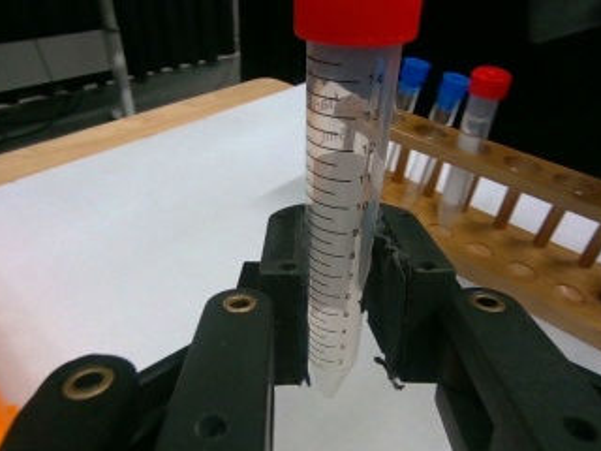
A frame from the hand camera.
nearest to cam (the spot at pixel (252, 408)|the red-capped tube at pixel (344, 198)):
The spot at pixel (252, 408)
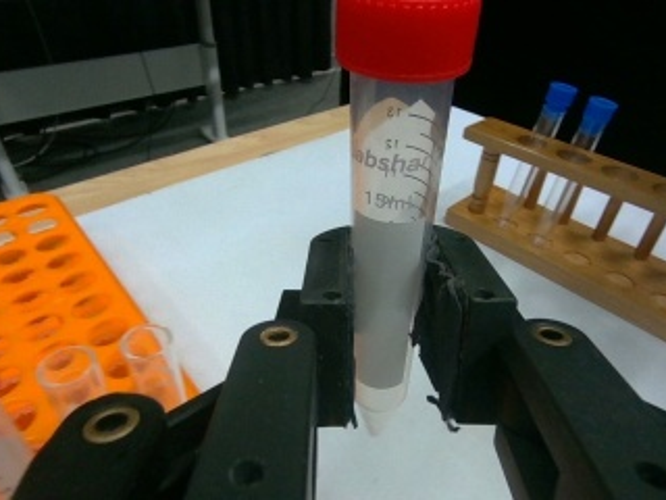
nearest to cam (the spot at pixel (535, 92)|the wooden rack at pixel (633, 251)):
The wooden rack at pixel (633, 251)
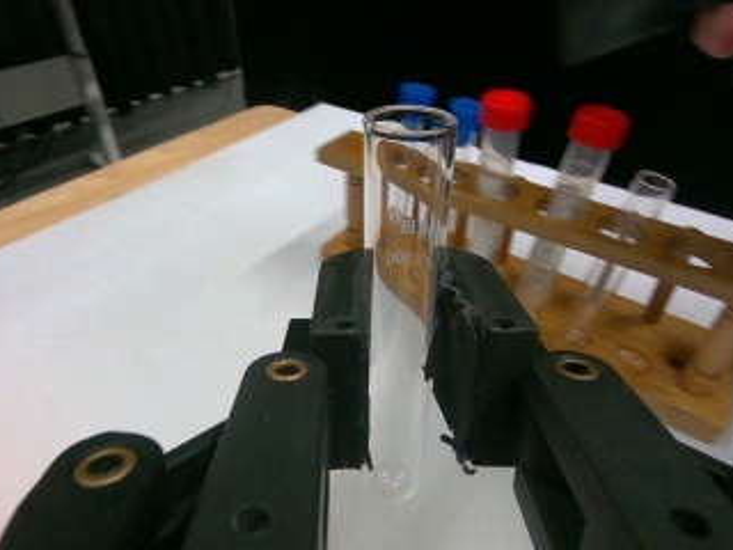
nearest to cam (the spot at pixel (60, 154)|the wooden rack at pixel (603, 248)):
The wooden rack at pixel (603, 248)
